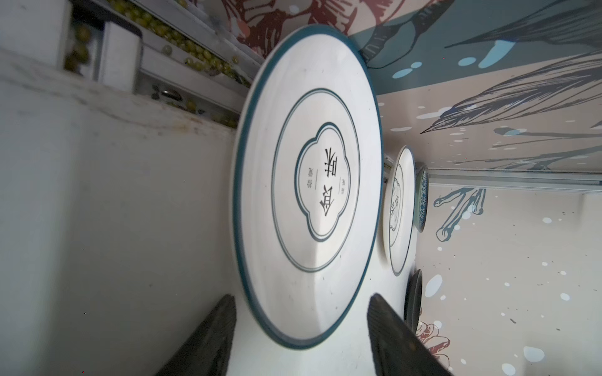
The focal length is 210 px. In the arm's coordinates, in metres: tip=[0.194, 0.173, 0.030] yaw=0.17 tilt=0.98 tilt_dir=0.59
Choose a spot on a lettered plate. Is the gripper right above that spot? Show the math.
Lettered plate: pixel (306, 180)
Spot straight below the gripper: (259, 285)
Error right in the image ≈ 0.036 m
Error up in the image ≈ 0.048 m
Image right, in the arm's axes = (cos(yaw), sin(yaw)) = (cos(0.17), sin(0.17)) = (0.986, 0.169)
Image up, in the arm's axes = (-sin(yaw), cos(yaw)) = (-0.169, 0.986)
Move = error right * image right + error up * image up = 0.036 * (0.986, 0.169) + 0.048 * (-0.169, 0.986) = (0.027, 0.053) m
Target = tip + move = (0.194, 0.173) + (0.027, 0.053) = (0.221, 0.226) m
Distance to move = sqrt(0.027^2 + 0.053^2) = 0.059 m
Lined up (within 0.02 m)? 0.059 >= 0.02, so no
